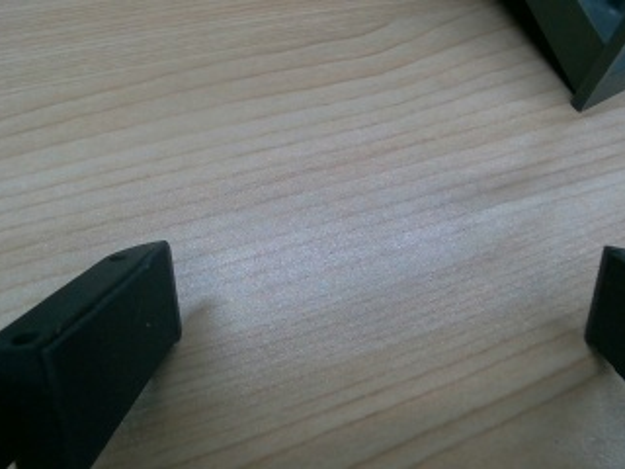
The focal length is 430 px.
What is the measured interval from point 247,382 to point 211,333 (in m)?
0.015

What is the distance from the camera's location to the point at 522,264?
10.6 centimetres

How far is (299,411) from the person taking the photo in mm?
94

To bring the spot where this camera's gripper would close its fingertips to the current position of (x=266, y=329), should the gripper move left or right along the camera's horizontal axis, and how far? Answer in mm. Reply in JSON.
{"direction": "left", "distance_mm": 28}

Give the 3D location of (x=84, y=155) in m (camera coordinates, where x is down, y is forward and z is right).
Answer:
(-0.023, 0.127, -0.066)

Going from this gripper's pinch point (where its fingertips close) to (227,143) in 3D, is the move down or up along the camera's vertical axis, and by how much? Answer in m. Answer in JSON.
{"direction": "up", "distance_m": 0.034}

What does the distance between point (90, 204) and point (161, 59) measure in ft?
0.181

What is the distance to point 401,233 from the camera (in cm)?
11.2

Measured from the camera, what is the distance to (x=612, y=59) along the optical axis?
0.108m

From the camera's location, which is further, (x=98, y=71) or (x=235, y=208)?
(x=98, y=71)

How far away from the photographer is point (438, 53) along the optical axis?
0.139 meters

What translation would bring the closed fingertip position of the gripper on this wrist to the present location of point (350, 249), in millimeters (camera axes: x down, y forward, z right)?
(-4, -2, -7)

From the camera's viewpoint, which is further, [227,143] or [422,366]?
[227,143]

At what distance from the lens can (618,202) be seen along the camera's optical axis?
112 mm

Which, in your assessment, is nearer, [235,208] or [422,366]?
[422,366]

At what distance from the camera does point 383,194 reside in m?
0.117

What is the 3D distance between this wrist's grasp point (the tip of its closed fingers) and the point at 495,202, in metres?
0.037

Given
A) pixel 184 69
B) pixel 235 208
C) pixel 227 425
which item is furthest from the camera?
pixel 184 69

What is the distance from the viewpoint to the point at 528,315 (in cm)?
10.1

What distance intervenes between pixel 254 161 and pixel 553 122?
91mm

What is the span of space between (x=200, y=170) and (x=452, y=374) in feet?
0.282

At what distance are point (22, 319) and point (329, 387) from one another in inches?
2.40

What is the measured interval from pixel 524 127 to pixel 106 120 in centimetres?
12.7

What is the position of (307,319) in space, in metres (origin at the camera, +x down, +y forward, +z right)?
(0.021, 0.103, -0.001)

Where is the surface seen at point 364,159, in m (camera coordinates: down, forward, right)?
(-0.022, 0.122, 0.015)

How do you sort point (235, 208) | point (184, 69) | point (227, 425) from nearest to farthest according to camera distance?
point (227, 425) < point (235, 208) < point (184, 69)

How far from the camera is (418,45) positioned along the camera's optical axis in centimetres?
14.1
